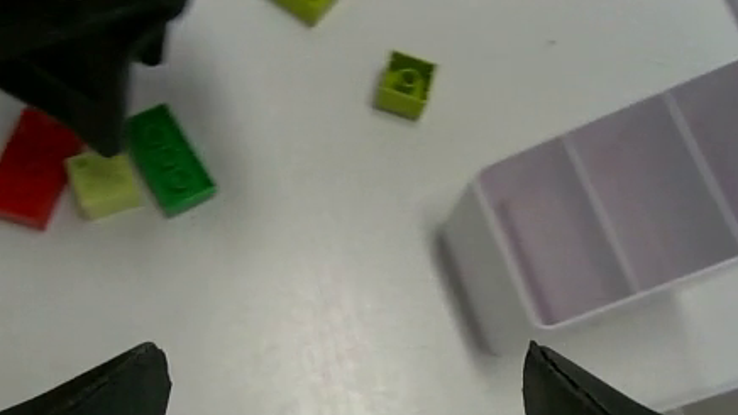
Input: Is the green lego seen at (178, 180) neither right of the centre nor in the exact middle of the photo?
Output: yes
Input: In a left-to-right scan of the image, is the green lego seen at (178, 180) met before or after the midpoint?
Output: before
